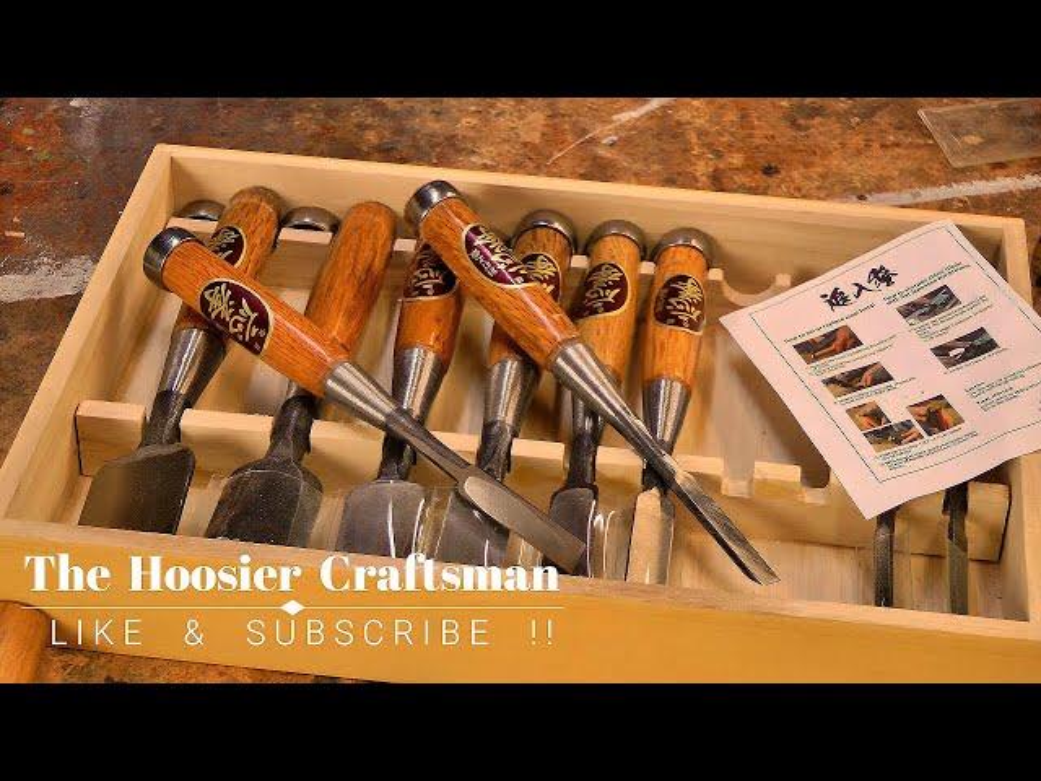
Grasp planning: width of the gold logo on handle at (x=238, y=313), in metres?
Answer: 0.021 metres
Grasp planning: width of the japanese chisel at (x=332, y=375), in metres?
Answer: 0.021 metres
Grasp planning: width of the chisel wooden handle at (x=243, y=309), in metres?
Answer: 0.025 metres
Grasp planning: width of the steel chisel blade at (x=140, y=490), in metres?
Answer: 0.034 metres
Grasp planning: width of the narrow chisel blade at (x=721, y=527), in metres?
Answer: 0.010 metres
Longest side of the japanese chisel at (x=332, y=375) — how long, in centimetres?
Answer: 21.9 centimetres
